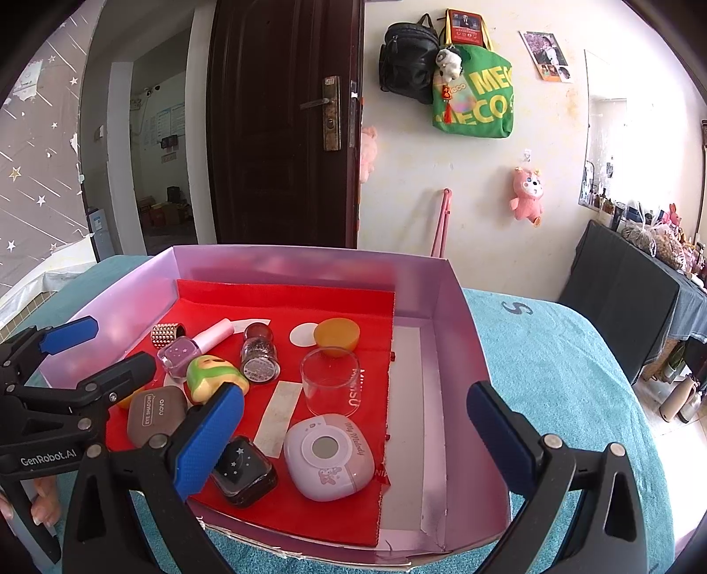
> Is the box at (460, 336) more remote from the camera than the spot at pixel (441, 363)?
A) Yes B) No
B) No
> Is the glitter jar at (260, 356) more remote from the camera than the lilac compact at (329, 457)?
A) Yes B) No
A) Yes
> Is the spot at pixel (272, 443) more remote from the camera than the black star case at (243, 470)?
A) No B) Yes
B) Yes
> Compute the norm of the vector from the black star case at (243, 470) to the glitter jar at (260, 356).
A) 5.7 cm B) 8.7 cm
B) 8.7 cm
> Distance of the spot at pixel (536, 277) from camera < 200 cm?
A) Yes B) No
A) Yes
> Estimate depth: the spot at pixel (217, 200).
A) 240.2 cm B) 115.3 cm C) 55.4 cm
B) 115.3 cm
